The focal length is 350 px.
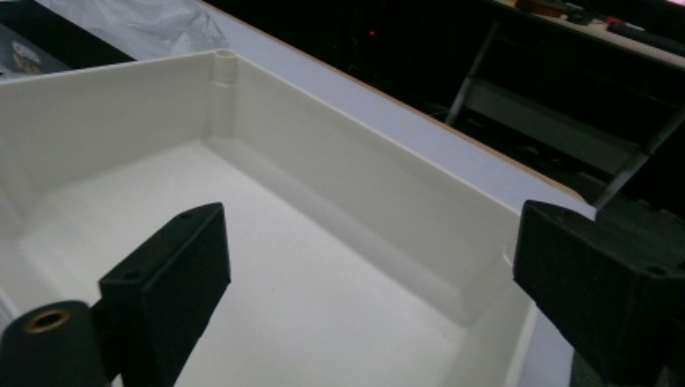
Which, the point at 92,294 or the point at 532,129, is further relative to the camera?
the point at 532,129

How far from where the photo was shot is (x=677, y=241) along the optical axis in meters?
1.90

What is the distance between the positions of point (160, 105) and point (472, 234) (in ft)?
0.83

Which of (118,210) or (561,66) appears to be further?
(561,66)

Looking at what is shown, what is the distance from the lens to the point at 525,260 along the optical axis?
9.1cm

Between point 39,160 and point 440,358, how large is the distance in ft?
0.94

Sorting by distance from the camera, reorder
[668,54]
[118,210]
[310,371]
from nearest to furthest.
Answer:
[310,371] → [118,210] → [668,54]

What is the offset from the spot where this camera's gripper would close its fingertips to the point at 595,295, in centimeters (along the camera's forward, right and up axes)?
(-4.3, 4.2, -1.4)

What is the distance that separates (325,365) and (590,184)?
2.44 m

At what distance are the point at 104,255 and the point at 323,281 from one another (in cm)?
14.0

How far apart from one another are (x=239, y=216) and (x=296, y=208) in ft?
0.15

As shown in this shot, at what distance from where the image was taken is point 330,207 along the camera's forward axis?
299mm

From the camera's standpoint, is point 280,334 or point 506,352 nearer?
point 506,352

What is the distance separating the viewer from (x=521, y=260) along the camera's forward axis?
94mm

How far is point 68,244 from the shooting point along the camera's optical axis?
0.710 ft

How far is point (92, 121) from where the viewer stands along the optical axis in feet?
0.79

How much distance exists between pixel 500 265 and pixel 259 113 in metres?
0.23

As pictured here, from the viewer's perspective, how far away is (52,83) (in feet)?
0.69

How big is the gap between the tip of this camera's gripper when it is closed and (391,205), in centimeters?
15.7

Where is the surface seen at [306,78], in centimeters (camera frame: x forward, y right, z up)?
(49.6, -5.0, 16.3)

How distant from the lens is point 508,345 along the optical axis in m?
0.15

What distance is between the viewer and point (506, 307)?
19.5 centimetres

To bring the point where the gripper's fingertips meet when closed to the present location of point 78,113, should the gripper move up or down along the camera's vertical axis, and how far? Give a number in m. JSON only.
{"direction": "up", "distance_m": 0.059}

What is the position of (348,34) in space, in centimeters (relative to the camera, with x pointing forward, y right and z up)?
(211.6, 3.8, 95.9)

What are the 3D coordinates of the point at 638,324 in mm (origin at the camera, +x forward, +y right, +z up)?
(61, 52, -23)

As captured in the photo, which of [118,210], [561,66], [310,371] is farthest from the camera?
[561,66]

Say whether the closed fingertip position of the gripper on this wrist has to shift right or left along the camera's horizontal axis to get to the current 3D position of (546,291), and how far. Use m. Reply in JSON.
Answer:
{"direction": "right", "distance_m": 0.040}
